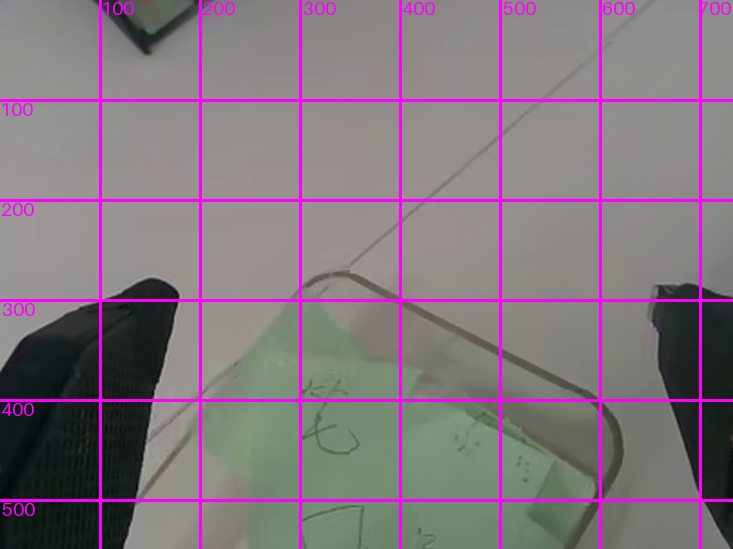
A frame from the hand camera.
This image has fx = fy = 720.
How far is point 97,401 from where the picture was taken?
Point 97,401 sits about 0.074 metres away.
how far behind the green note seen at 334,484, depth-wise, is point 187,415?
Just about 0.056 metres.
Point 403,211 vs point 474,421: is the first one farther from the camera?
yep
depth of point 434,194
It's 0.288 metres away.
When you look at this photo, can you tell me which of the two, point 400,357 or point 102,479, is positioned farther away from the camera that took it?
That would be point 400,357.
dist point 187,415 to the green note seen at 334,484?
About 0.081 metres, straight-line.
